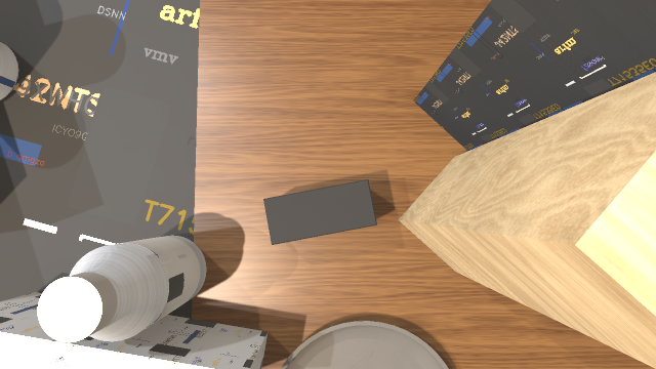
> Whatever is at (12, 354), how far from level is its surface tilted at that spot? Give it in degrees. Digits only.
0
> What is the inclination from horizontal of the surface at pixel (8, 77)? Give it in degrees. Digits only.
90
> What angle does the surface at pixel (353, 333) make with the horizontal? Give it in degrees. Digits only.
24
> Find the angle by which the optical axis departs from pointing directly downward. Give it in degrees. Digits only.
4
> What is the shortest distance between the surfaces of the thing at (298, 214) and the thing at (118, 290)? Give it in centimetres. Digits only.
5.9
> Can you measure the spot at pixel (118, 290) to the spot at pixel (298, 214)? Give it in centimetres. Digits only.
10.9
